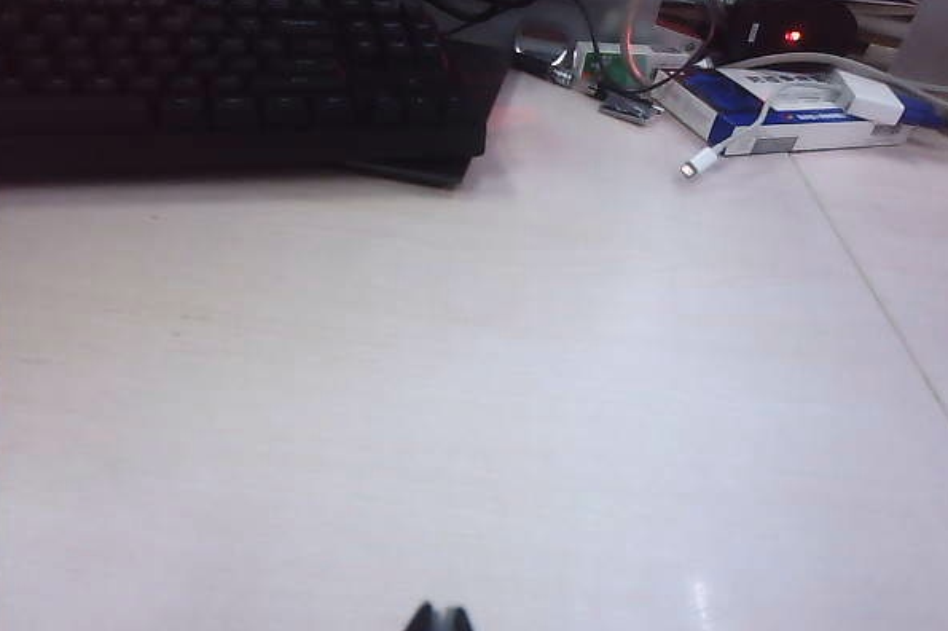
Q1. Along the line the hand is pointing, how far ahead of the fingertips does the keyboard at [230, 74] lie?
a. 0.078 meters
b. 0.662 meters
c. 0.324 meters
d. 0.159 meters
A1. c. 0.324 meters

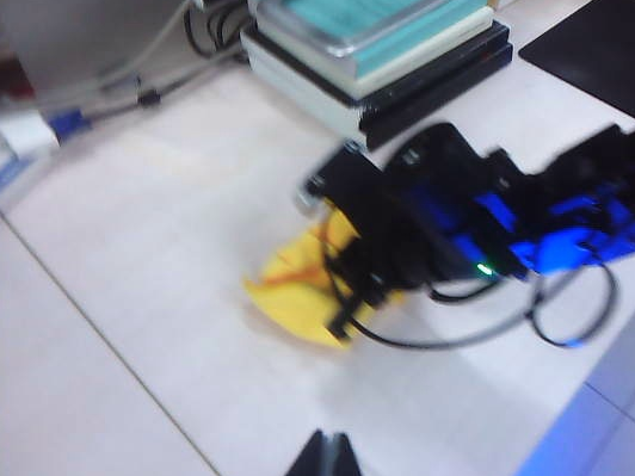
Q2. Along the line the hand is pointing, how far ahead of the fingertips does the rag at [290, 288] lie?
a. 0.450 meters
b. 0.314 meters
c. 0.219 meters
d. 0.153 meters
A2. b. 0.314 meters

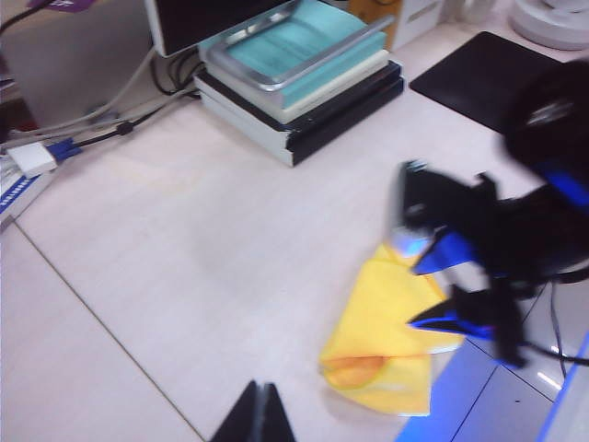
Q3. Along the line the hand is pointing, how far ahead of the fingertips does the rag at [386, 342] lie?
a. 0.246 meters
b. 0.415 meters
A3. a. 0.246 meters

